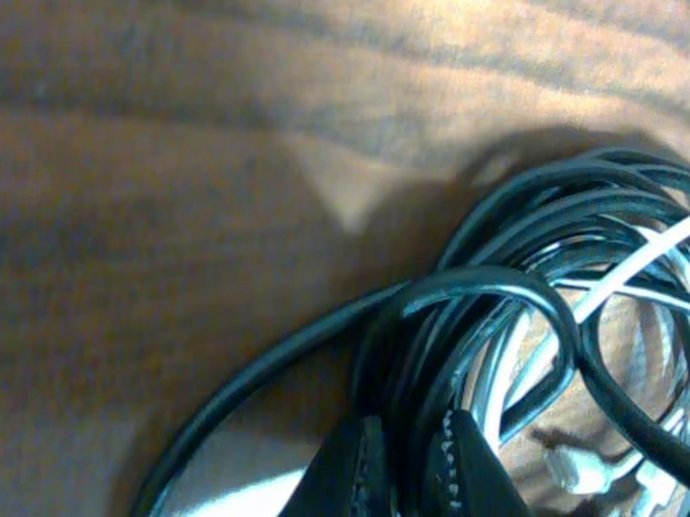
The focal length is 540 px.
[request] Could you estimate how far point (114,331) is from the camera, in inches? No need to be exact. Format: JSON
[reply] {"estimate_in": 3}
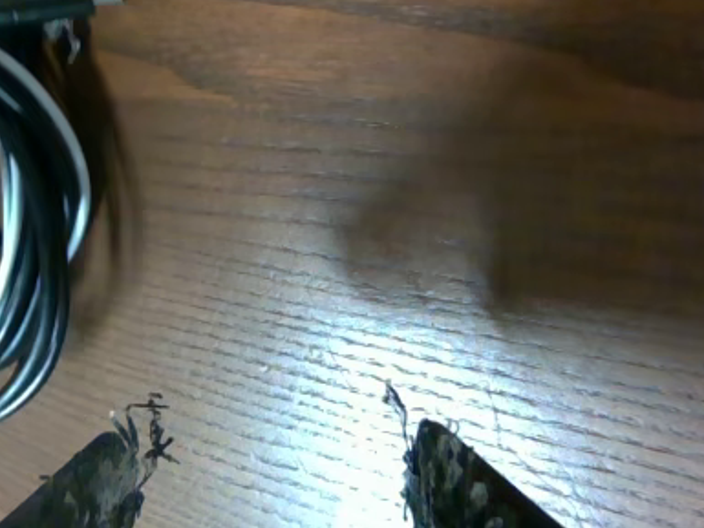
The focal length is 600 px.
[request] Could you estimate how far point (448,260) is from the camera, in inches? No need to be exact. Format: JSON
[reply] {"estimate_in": 5}
